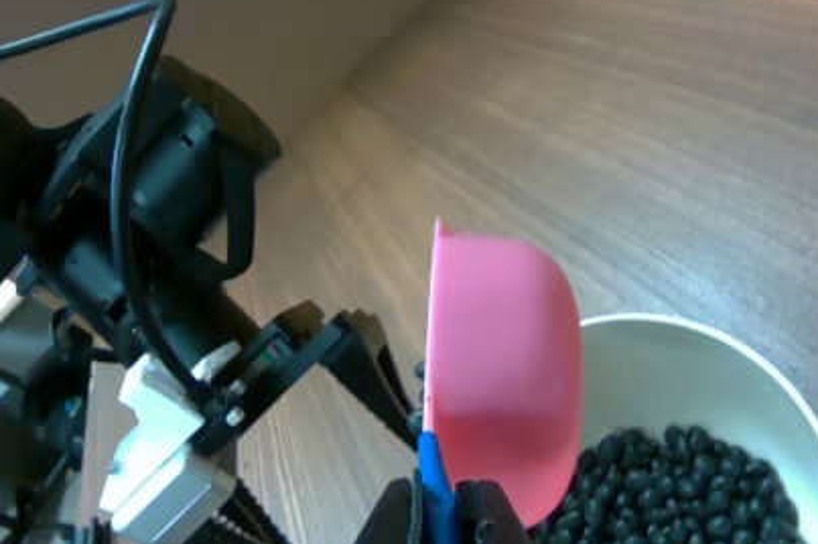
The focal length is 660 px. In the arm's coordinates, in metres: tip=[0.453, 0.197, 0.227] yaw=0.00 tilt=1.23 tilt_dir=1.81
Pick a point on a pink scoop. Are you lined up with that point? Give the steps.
Pink scoop: at (502, 380)
Where the gripper would land if it went straight down: below the picture
Gap right in the picture ≈ 0.000 m
Gap up in the picture ≈ 0.032 m
Picture right, in the arm's axes = (cos(yaw), sin(yaw)) = (cos(0.00), sin(0.00)) = (1.000, 0.000)
Picture up, in the arm's axes = (-sin(yaw), cos(yaw)) = (0.000, 1.000)
Move = gap right · picture right + gap up · picture up = 0.000 · (1.000, 0.000) + 0.032 · (0.000, 1.000) = (0.000, 0.032) m
Target = tip + move = (0.453, 0.197) + (0.000, 0.032) = (0.453, 0.229) m
Distance to move = √(0.000² + 0.032²) = 0.032 m
Lined up (within 0.02 m)? 0.032 ≥ 0.02, so no
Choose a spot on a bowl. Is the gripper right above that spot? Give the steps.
Bowl: at (672, 374)
Where the gripper would land if it went straight down: below the picture
Gap right in the picture ≈ -0.002 m
Gap up in the picture ≈ 0.114 m
Picture right, in the arm's axes = (cos(yaw), sin(yaw)) = (cos(0.00), sin(0.00)) = (1.000, 0.000)
Picture up, in the arm's axes = (-sin(yaw), cos(yaw)) = (0.000, 1.000)
Move = gap right · picture right + gap up · picture up = -0.002 · (1.000, 0.000) + 0.114 · (0.000, 1.000) = (-0.002, 0.114) m
Target = tip + move = (0.453, 0.197) + (-0.002, 0.114) = (0.451, 0.311) m
Distance to move = √((-0.002)² + 0.114²) = 0.114 m
Lined up (within 0.02 m)? 0.114 ≥ 0.02, so no
